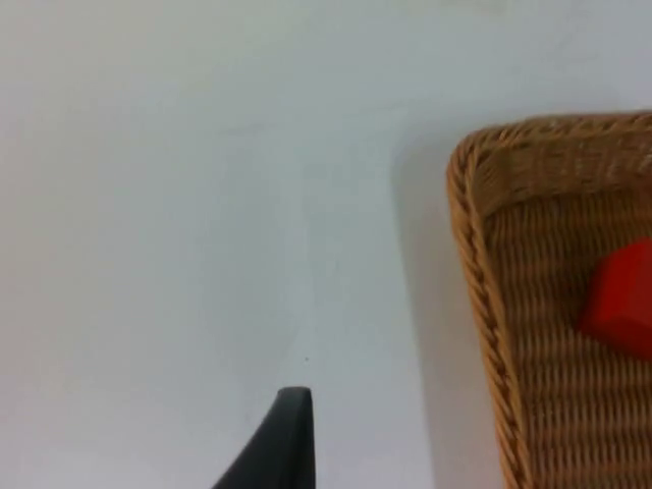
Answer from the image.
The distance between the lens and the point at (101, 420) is 35.7 centimeters.
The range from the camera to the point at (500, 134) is 37.8 centimeters.
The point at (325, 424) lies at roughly 37.2 centimeters from the camera.
